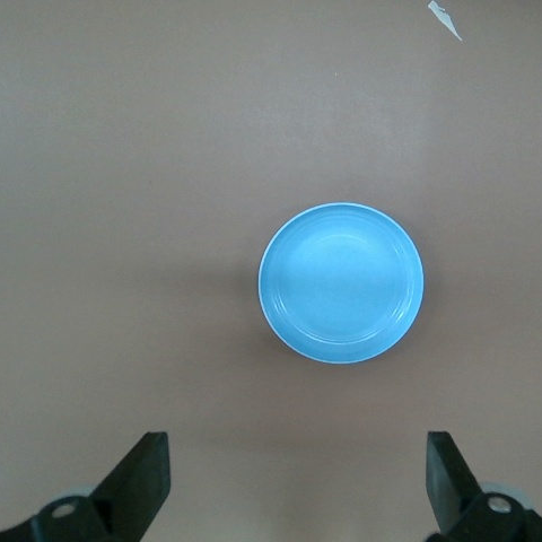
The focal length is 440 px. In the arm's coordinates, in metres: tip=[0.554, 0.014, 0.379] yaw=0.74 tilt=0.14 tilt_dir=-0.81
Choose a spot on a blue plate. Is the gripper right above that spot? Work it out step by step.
Blue plate: pixel (341, 270)
Going straight down, the gripper lands at: (317, 257)
Gap right in the image ~ 0.030 m
Gap up in the image ~ -0.016 m
Image right, in the arm's axes = (cos(yaw), sin(yaw)) = (cos(0.74), sin(0.74)) = (0.738, 0.674)
Image up, in the arm's axes = (-sin(yaw), cos(yaw)) = (-0.674, 0.738)
Move = gap right * image right + gap up * image up = 0.030 * (0.738, 0.674) + (-0.016) * (-0.674, 0.738) = (0.033, 0.008) m
New position = tip + move = (0.554, 0.014) + (0.033, 0.008) = (0.587, 0.022) m
Length of the move = sqrt(0.033**2 + 0.008**2) = 0.034 m
Lined up (within 0.02 m)? 0.034 >= 0.02, so no
